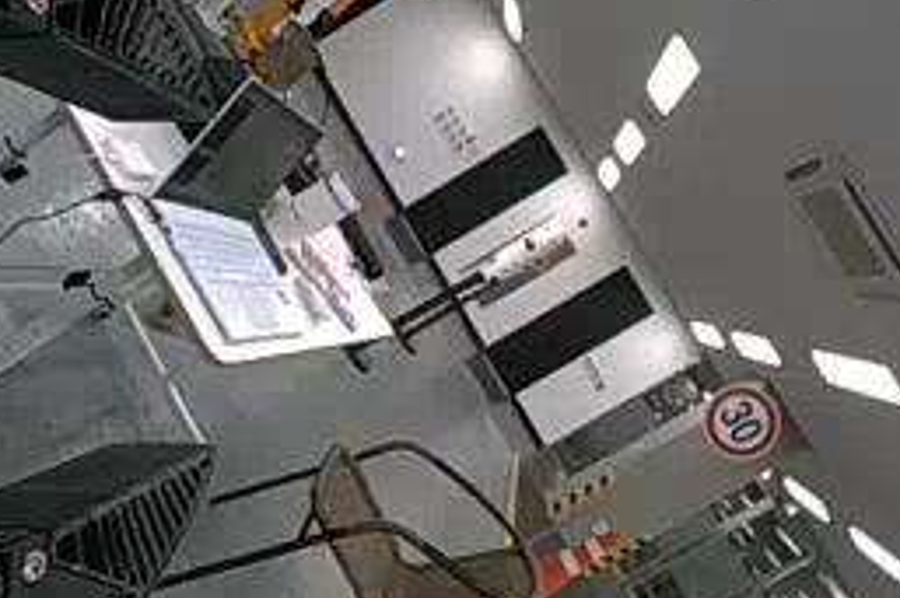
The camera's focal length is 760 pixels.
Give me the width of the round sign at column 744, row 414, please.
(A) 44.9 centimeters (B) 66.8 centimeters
A
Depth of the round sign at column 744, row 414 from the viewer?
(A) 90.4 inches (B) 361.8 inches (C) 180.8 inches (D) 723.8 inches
C
